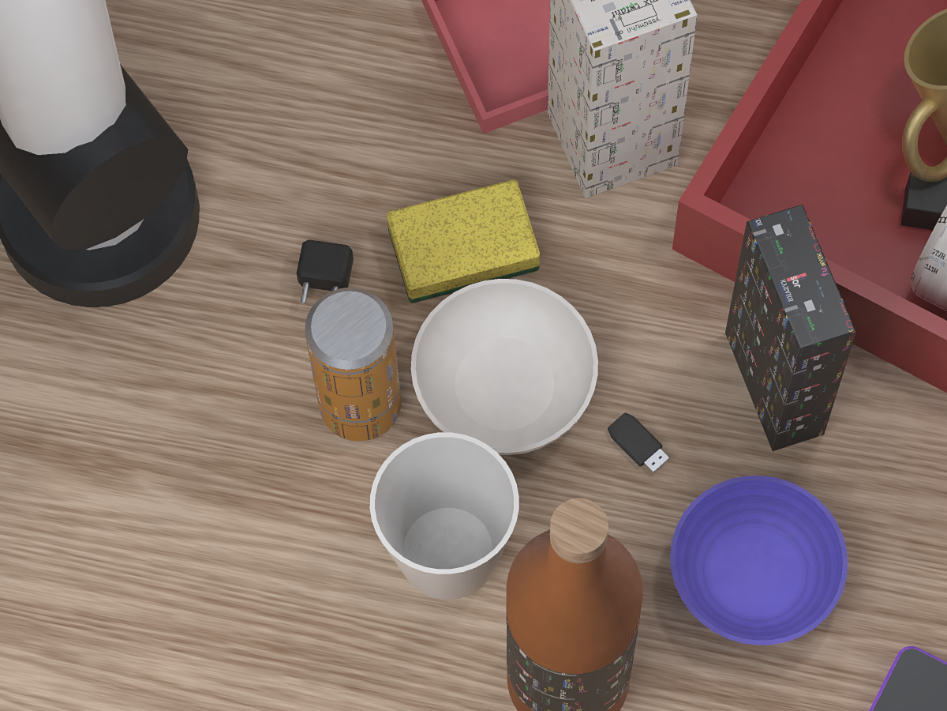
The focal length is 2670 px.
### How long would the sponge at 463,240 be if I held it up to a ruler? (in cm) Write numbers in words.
Nine centimetres

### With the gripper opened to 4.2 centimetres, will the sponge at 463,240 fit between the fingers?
Nope

